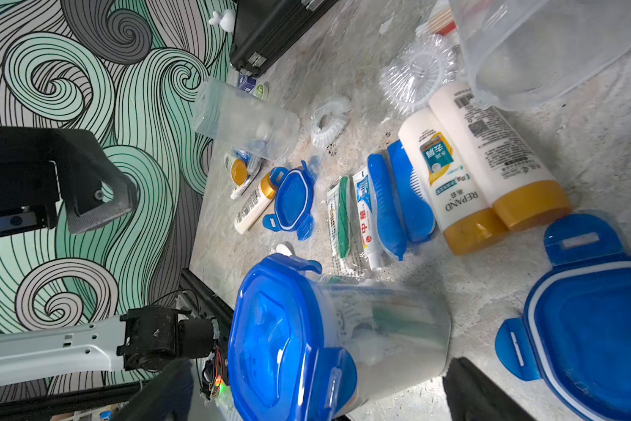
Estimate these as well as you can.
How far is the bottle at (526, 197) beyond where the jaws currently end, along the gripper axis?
about 4.0 inches
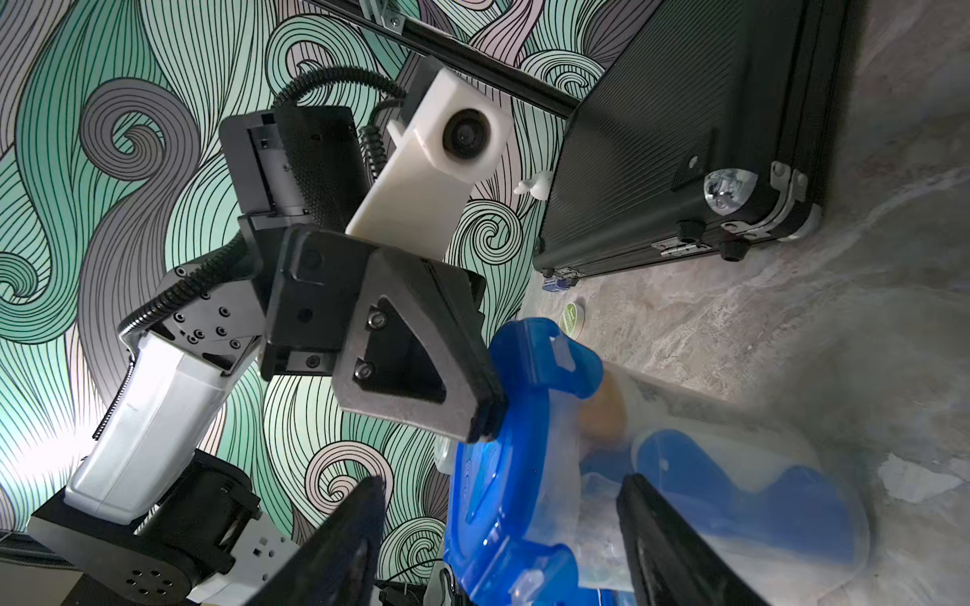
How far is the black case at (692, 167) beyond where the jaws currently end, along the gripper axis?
about 5.4 inches
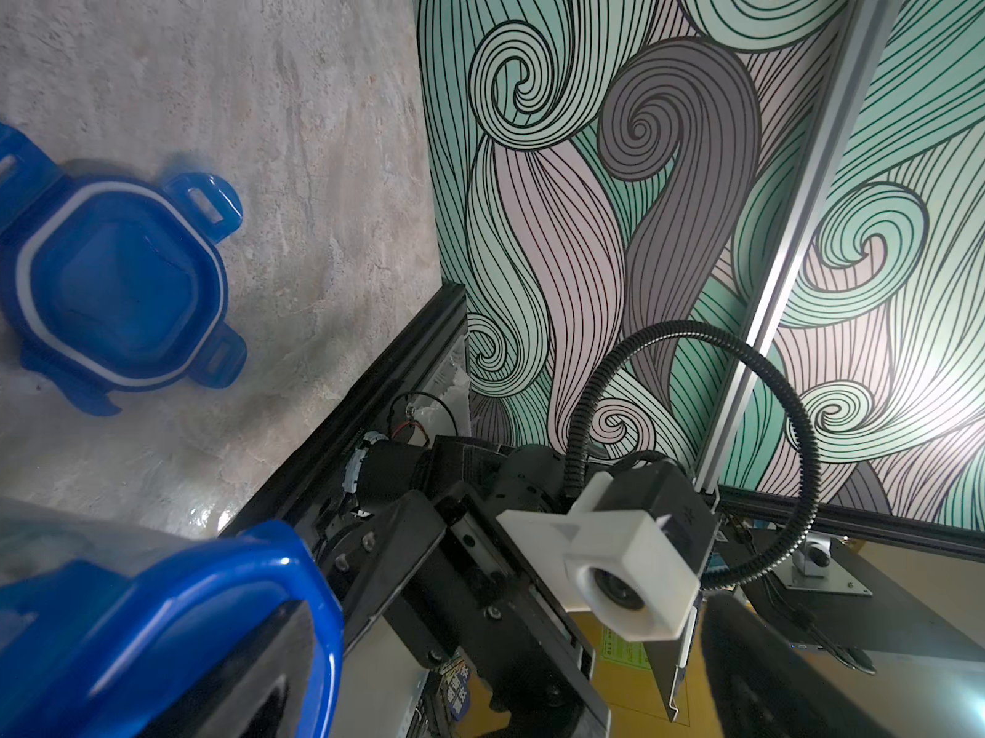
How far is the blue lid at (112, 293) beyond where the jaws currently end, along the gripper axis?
about 4.3 inches
